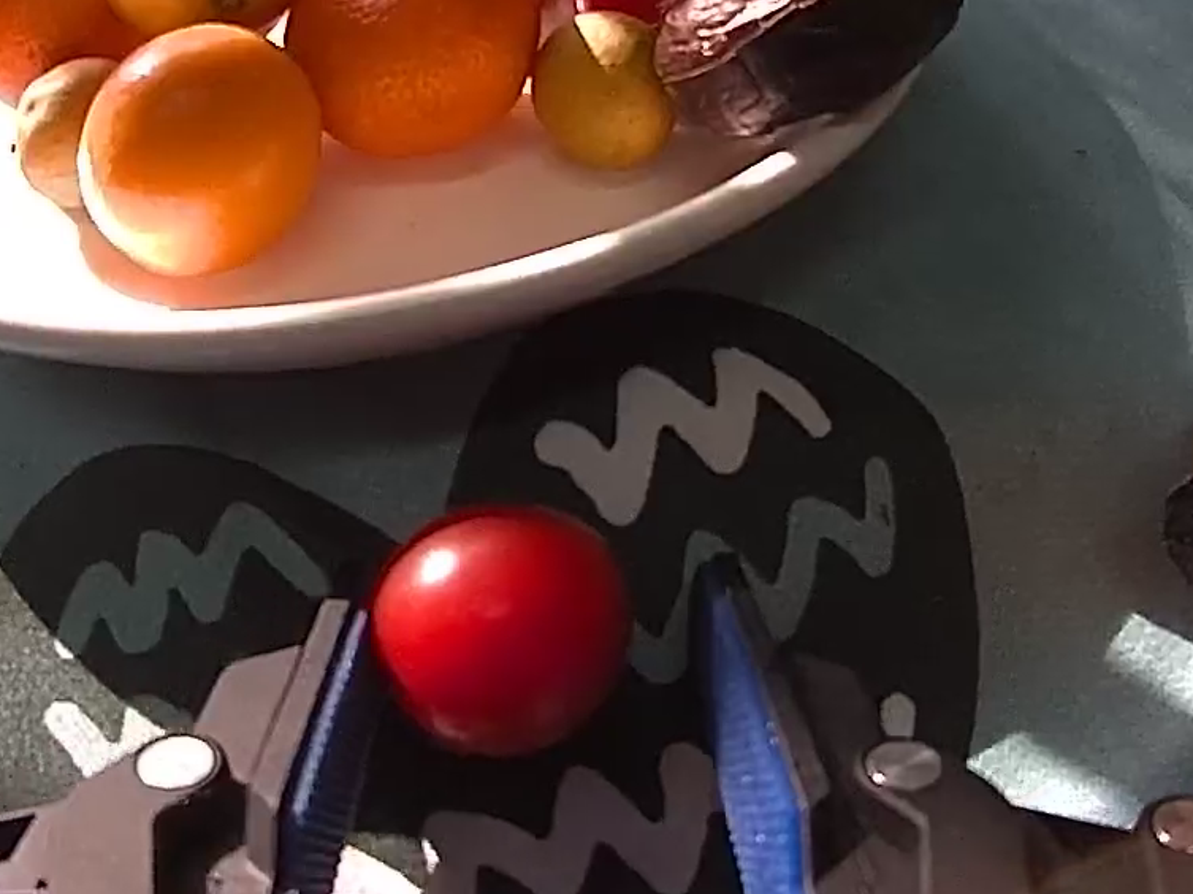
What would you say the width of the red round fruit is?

3.0 centimetres.

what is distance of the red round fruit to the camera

10.0 centimetres.

